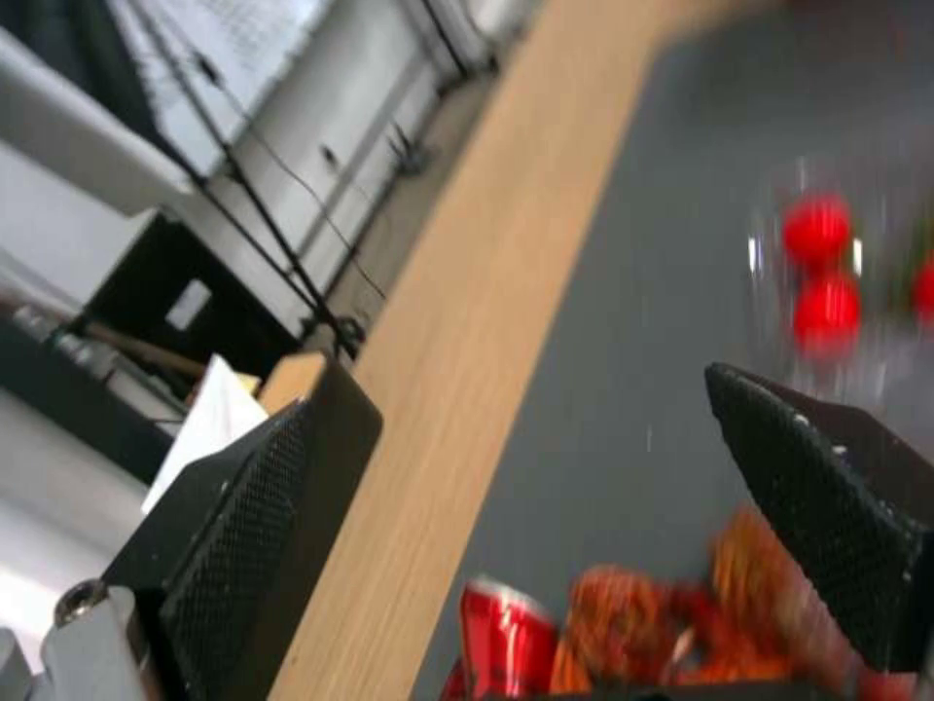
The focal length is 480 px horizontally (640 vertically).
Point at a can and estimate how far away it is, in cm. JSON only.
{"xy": [501, 643], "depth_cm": 23.3}
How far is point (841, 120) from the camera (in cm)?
30.9
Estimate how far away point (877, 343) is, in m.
0.221
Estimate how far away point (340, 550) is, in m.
0.421
